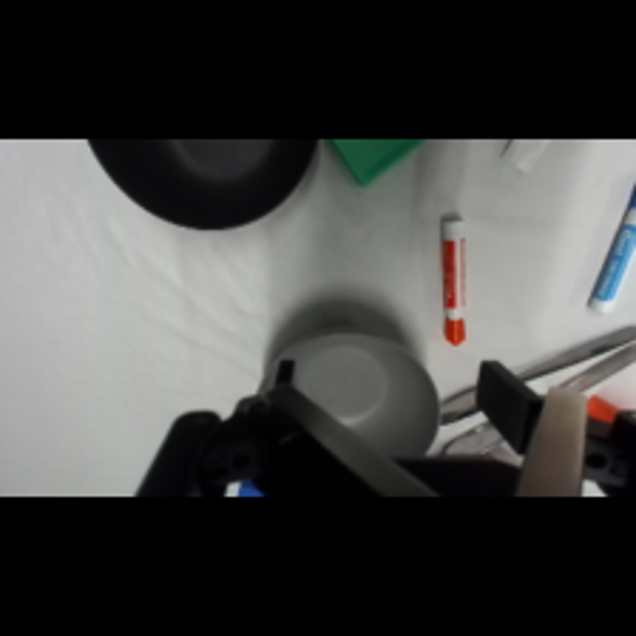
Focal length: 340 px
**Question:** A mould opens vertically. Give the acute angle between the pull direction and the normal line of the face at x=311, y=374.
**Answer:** 3 deg

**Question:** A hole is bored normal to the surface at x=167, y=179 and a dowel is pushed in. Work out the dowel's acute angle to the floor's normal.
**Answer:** 59 deg

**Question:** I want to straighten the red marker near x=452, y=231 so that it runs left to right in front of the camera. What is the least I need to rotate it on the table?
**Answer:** 82 deg

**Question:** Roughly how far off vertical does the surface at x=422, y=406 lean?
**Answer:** 27 deg

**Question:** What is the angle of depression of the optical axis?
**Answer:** 70 deg

